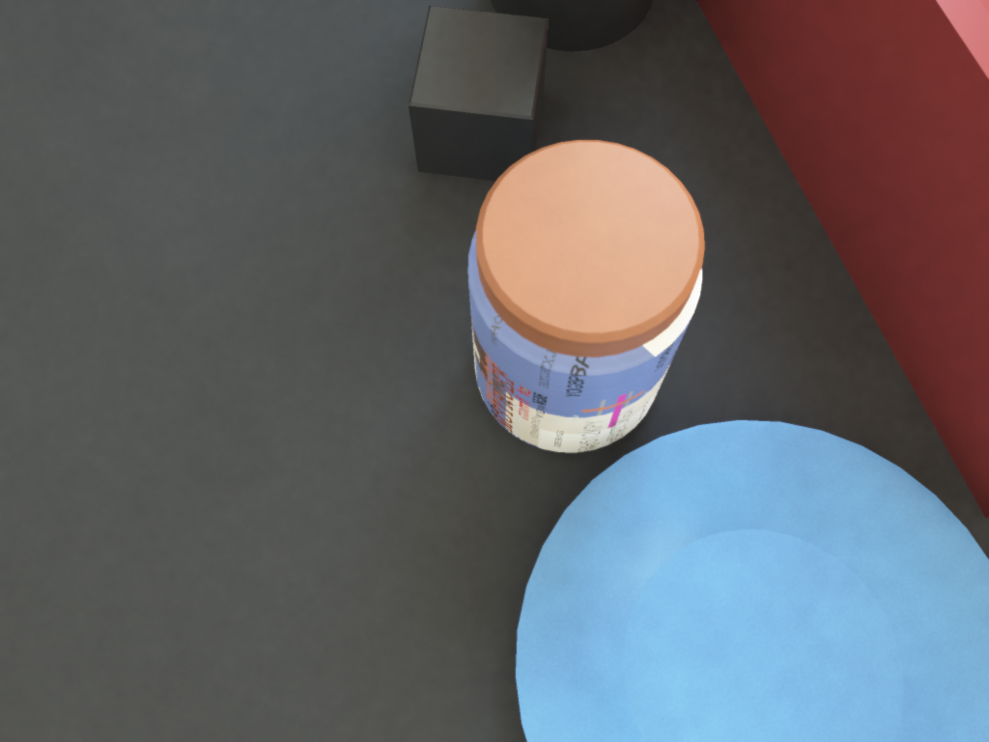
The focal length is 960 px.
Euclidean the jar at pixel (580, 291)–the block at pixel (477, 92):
130 mm
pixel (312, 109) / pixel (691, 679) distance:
276 mm
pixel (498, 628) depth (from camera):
337 mm
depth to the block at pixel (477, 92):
360 mm
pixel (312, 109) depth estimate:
414 mm
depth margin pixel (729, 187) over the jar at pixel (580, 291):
135 mm
